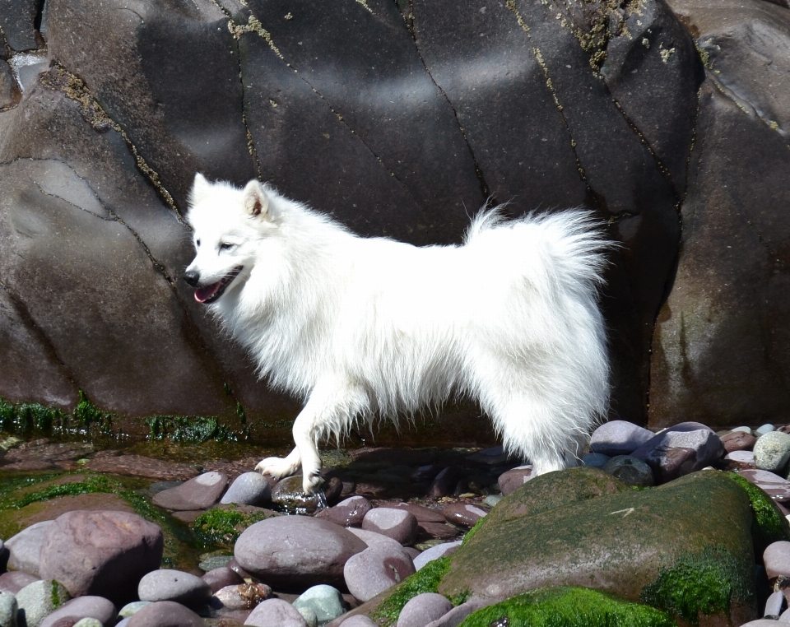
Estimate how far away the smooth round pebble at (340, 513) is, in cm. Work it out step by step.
Edge pixels: (317, 517), (365, 497)
Real span ≈ 35.3 cm
Span in pixels = √((365 − 317)² + (517 − 497)²) = 52 px
Focal length ≈ 770 px
Depth = focal length × real span ÷ span in pixels = 770 × 35.3 ÷ 52 = 522.7 cm
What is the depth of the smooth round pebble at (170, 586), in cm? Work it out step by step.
Edge pixels: (139, 582), (212, 594)
Real span ≈ 37.7 cm
Span in pixels = √((212 − 139)² + (594 − 582)²) = 74 px
Depth = focal length × real span ÷ span in pixels = 770 × 37.7 ÷ 74 = 392.3 cm
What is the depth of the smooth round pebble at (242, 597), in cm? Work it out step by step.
Edge pixels: (213, 599), (273, 593)
Real span ≈ 32.4 cm
Span in pixels = √((273 − 213)² + (599 − 593)²) = 60 px
Depth = focal length × real span ÷ span in pixels = 770 × 32.4 ÷ 60 = 415.8 cm
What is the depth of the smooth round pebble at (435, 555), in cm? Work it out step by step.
Edge pixels: (414, 565), (461, 541)
Real span ≈ 31.4 cm
Span in pixels = √((461 − 414)² + (565 − 541)²) = 53 px
Depth = focal length × real span ÷ span in pixels = 770 × 31.4 ÷ 53 = 456.2 cm
